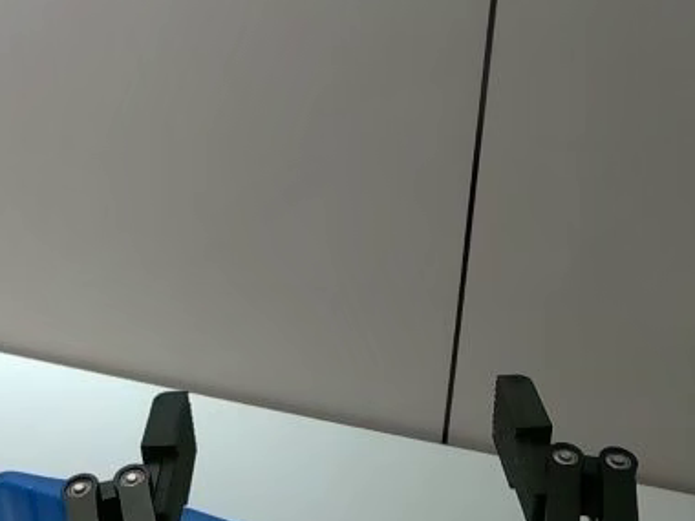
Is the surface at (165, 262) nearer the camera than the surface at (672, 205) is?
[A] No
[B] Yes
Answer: A
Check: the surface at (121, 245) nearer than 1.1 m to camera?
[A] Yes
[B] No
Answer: A
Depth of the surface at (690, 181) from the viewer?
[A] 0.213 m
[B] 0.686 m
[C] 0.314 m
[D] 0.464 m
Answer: D
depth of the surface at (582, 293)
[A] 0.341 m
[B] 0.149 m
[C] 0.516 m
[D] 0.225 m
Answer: C
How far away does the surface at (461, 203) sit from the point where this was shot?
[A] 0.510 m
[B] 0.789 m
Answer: A
